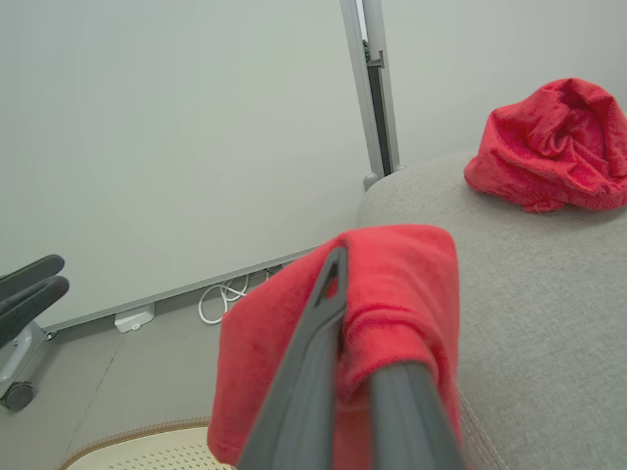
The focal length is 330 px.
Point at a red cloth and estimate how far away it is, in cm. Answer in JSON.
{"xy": [561, 157], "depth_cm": 29.0}
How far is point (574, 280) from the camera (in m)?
0.249
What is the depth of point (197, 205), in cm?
75.0
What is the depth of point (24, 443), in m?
0.641
